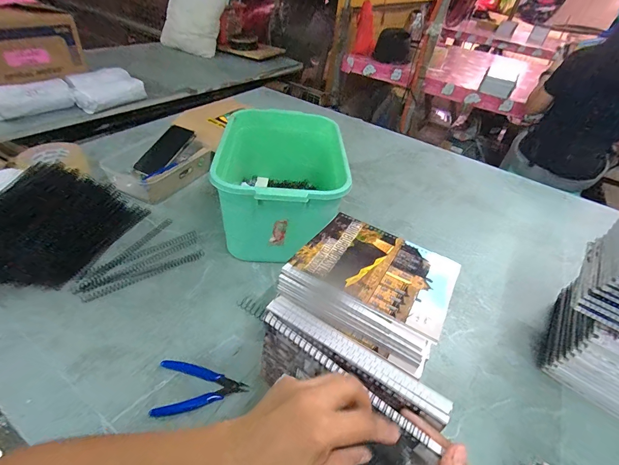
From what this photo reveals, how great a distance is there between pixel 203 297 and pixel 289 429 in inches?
15.16

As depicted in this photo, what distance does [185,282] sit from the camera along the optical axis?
0.59 m

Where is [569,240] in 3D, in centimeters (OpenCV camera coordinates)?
(66.3, 2.0, 80.9)

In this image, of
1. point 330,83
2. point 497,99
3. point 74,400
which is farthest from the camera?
point 330,83

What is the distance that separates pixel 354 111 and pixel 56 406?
240.6 cm

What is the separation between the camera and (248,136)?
757 millimetres

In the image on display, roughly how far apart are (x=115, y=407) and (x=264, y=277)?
0.29m

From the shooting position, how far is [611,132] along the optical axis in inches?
56.39

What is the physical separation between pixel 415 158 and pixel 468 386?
0.77m

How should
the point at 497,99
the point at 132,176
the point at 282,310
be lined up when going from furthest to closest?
the point at 497,99, the point at 132,176, the point at 282,310

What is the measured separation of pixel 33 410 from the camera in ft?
1.37

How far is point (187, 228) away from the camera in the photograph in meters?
0.69

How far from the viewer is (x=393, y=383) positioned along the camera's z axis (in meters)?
0.33

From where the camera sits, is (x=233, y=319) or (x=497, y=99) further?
(x=497, y=99)

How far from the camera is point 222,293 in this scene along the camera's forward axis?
22.53 inches

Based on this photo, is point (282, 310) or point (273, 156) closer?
point (282, 310)

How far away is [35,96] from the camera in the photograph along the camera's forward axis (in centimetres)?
132.1

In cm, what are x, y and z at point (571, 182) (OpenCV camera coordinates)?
(130.3, -24.9, 158.1)

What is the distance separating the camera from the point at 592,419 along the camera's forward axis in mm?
474

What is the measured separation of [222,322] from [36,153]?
0.71m

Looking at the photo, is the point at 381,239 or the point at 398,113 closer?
the point at 381,239

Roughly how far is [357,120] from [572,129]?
3.448 ft

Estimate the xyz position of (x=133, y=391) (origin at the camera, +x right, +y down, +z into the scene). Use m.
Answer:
(-0.243, 0.219, 0.438)
